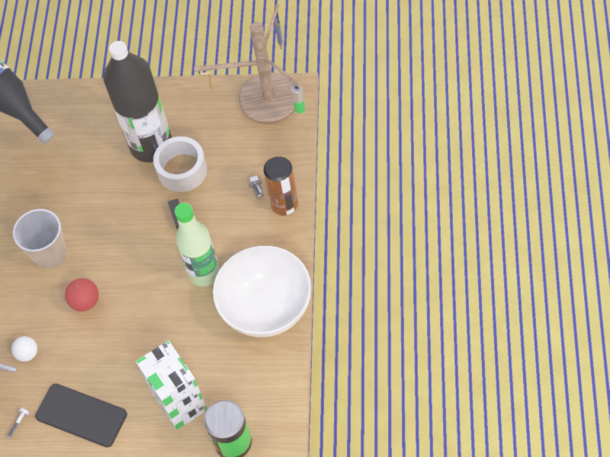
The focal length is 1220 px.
- Say the depth of the box near x=171, y=385.
A: 3.74 metres
B: 2.01 metres
- B
- What's the depth to the can near x=280, y=185?
A: 4.74 metres
B: 10.08 metres
C: 2.22 metres
- C
- Find the distance between pixel x=479, y=278 and the camera.
A: 1.98 metres
B: 4.24 metres
C: 2.90 metres
- C
- Okay, pixel x=26, y=70 versus the bottle near x=195, y=247: which one's closer to the camera?
A: pixel x=26, y=70
B: the bottle near x=195, y=247
- B
- Distance between the can near x=280, y=185 and the box near x=171, y=385 please
A: 0.44 metres
B: 0.07 metres
C: 0.24 metres
D: 0.13 metres
- A
